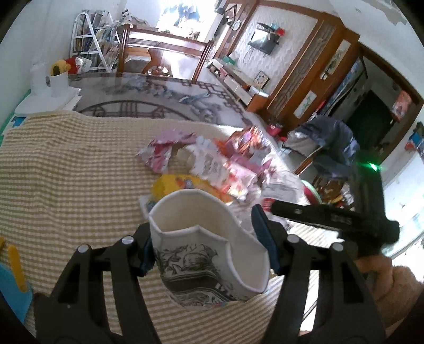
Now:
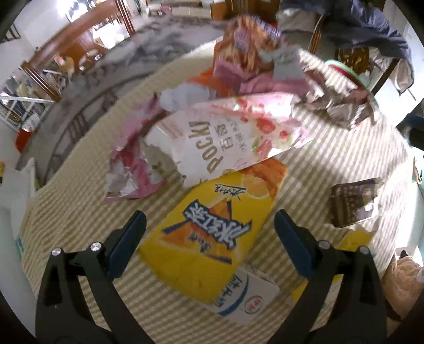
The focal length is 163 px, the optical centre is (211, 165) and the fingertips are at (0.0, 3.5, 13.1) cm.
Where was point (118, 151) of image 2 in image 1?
[157, 143]
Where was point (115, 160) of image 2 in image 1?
[152, 145]
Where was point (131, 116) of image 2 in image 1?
[172, 133]
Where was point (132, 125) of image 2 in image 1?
[171, 137]
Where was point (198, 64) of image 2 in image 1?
[219, 135]
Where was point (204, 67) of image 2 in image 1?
[222, 138]
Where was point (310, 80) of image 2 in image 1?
[266, 170]
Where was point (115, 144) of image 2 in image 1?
[158, 138]
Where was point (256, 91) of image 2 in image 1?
[237, 162]
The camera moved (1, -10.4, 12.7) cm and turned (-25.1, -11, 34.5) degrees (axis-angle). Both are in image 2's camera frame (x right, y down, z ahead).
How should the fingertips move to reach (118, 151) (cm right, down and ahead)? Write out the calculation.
Same point in image 1: (157, 143)
Lens distortion: noticeable, but triangulation still works here
Corrected for the turn = (157, 143) rotated by (25.1, 11, -34.5) degrees = (159, 99)
Disparity in y = 99 − 151 = -52 px
Pixels from centre = 99 − 165 = -66 px
Depth = (focal length × move down − pixels from centre × move ahead) ÷ disparity = (163 × (-10.4) − (-66) × 12.7) ÷ (-52) = (-1695.2 − (-838.2)) ÷ (-52) = -857 ÷ (-52) = 16.5 cm
Right of the camera ≈ -10.6 cm
Down from the camera ≈ -1.7 cm
From the fingertips = (right, down, depth) − fingertips = (-10.6, -1.7, 16.5) − (0.0, 3.5, 13.1) = (-10.6, -5.2, 3.4) cm
Would closing now pinch that exact spot? no
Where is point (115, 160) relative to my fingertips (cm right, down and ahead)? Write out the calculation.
Same point in image 1: (152, 145)
Lens distortion: noticeable, but triangulation still works here
Corrected for the turn = (152, 145) rotated by (25.1, 11, -34.5) degrees = (157, 104)
Disparity in y = 104 − 160 = -56 px
Pixels from centre = 104 − 165 = -61 px
Depth = (focal length × move down − pixels from centre × move ahead) ÷ disparity = (163 × (-10.4) − (-61) × 12.7) ÷ (-56) = (-1695.2 − (-774.7)) ÷ (-56) = -920.5 ÷ (-56) = 16.4 cm
Right of the camera ≈ -10.9 cm
Down from the camera ≈ -0.6 cm
From the fingertips = (right, down, depth) − fingertips = (-10.9, -0.6, 16.4) − (0.0, 3.5, 13.1) = (-10.9, -4.1, 3.3) cm
Would closing now pinch that exact spot? no
